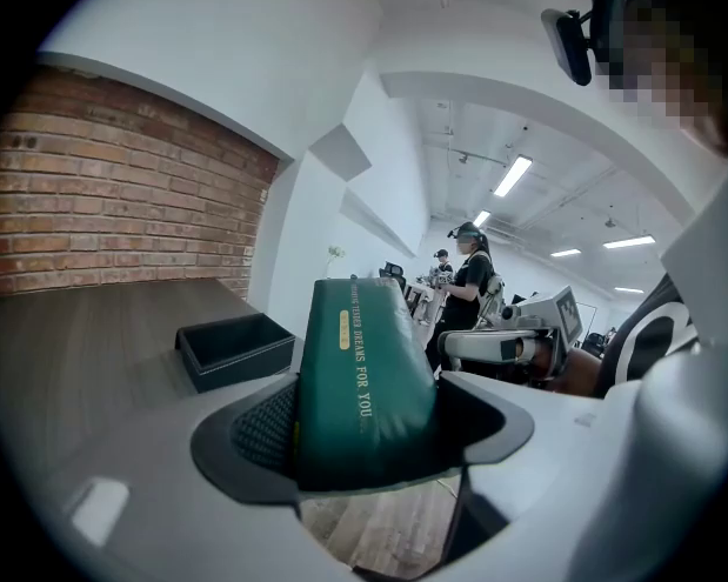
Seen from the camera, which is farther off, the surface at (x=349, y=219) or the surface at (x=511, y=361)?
The surface at (x=349, y=219).
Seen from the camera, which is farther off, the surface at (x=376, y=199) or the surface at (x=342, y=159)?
The surface at (x=376, y=199).
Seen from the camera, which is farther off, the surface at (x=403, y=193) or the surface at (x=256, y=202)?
The surface at (x=403, y=193).
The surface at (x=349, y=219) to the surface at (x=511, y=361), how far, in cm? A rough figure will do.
163 cm.
